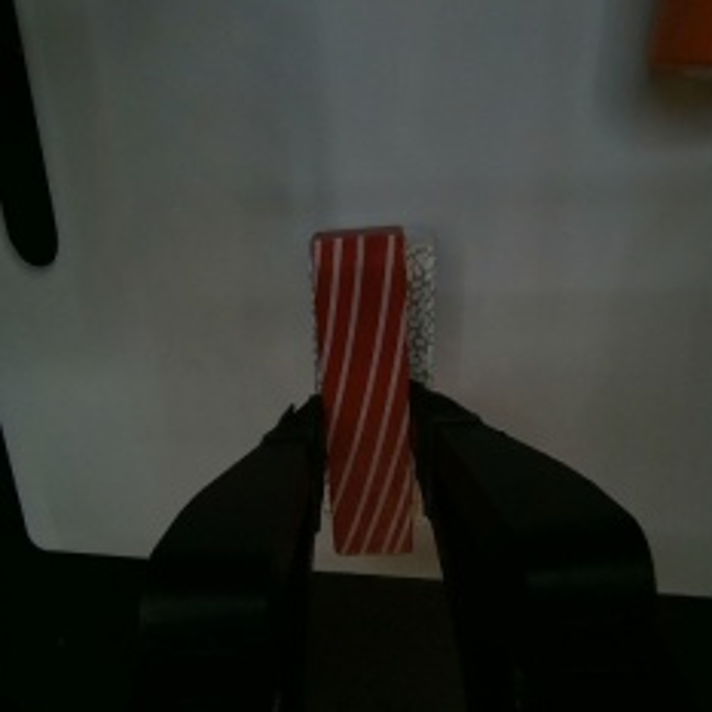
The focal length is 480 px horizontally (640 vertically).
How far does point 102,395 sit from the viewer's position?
0.618 feet

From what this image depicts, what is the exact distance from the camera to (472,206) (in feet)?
0.486

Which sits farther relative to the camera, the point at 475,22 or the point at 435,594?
the point at 435,594

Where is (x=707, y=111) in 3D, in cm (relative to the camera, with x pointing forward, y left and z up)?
(13.2, -9.6, 5.0)

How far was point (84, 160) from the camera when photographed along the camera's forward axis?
0.539ft

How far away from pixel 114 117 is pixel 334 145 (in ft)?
0.249

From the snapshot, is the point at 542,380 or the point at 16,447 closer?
the point at 542,380

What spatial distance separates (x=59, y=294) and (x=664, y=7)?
0.205m

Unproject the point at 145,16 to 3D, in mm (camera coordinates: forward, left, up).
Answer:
(149, 67, 80)

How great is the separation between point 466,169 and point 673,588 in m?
0.132

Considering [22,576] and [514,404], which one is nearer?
[514,404]

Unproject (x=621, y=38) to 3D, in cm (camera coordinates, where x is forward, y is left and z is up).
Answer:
(13.1, -7.2, 6.5)

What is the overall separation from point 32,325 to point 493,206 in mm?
176

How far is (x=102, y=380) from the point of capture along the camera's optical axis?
187 mm

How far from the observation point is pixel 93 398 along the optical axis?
19.0 cm

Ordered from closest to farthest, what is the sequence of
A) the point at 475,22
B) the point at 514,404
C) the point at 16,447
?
the point at 475,22, the point at 514,404, the point at 16,447

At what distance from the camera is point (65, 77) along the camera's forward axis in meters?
0.158

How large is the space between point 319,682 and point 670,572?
0.142m

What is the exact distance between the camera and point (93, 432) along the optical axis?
0.636 feet

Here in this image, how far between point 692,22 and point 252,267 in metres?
0.130

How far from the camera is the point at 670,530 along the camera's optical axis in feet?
0.539

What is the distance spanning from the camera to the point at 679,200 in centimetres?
13.9

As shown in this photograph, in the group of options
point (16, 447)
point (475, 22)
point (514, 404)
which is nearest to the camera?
point (475, 22)
